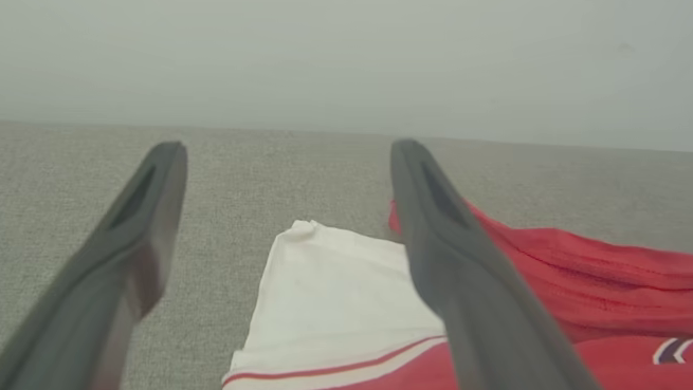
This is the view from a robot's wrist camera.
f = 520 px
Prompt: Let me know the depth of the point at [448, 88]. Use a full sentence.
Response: The point at [448, 88] lies at roughly 66.3 centimeters from the camera.

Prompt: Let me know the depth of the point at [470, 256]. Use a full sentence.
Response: The point at [470, 256] lies at roughly 7.8 centimeters from the camera.

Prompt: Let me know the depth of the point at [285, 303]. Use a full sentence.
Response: The point at [285, 303] lies at roughly 28.9 centimeters from the camera.

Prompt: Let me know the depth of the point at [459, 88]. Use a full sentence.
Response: The point at [459, 88] lies at roughly 66.6 centimeters from the camera.

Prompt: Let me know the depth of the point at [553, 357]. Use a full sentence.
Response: The point at [553, 357] lies at roughly 6.6 centimeters from the camera.

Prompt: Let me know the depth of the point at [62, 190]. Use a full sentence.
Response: The point at [62, 190] lies at roughly 34.3 centimeters from the camera.

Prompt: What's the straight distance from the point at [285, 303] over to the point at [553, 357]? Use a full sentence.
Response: The point at [285, 303] and the point at [553, 357] sit about 23.3 centimeters from each other.

